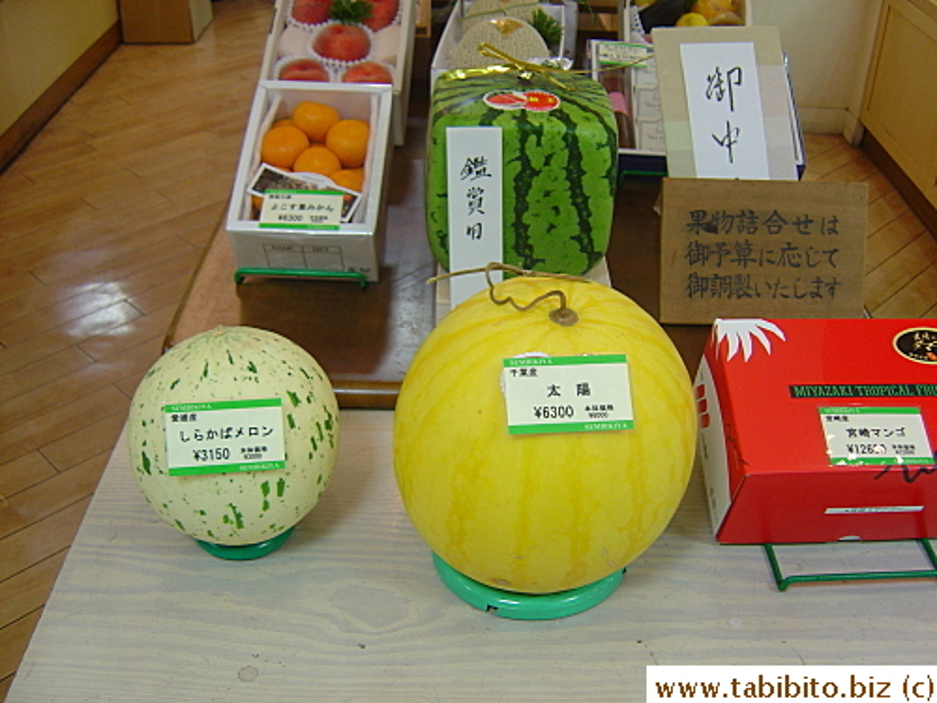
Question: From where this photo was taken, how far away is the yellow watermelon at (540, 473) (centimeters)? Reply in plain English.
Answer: The depth is 94.2 cm.

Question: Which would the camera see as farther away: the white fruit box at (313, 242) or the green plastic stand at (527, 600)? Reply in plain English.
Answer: The white fruit box, it's more distant.

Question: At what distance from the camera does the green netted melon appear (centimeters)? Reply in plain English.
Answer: Roughly 102.1 cm.

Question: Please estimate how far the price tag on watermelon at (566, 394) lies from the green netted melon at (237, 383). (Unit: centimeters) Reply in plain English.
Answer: Around 27.1 cm.

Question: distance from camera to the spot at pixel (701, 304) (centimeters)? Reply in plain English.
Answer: 132.7 cm from the camera.

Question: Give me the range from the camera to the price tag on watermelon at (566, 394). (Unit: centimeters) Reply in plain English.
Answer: Depth: 94.4 cm.

